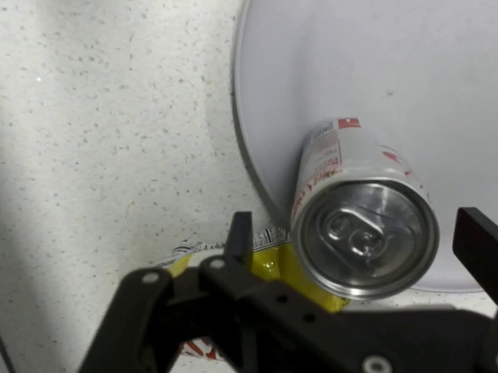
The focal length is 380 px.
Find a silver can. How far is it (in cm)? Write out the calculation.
Position in the image: (363, 216)
Edge pixels: (292, 231), (423, 187)
Span in the image = √((423 - 292)² + (231 - 187)²) = 138 px
Actual span ≈ 5.3 cm
Depth = focal length · actual span / span in the image = 380 · 5.3 / 138 = 14.6 cm
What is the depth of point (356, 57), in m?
0.218
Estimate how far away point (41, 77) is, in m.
0.241
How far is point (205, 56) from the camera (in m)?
0.229
